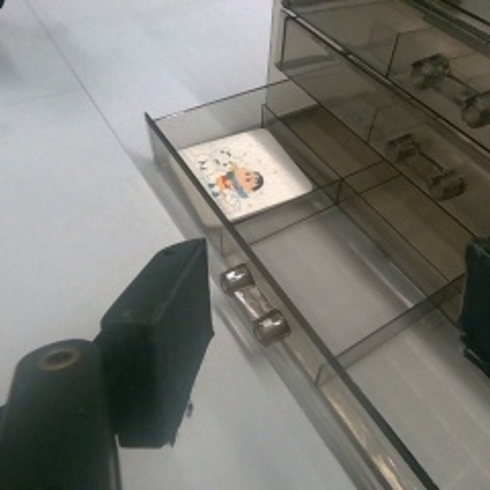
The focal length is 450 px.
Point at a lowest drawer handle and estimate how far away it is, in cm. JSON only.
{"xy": [272, 331], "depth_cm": 16.1}
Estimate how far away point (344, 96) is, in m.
0.207
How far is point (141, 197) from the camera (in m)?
0.221
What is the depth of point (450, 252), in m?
0.188
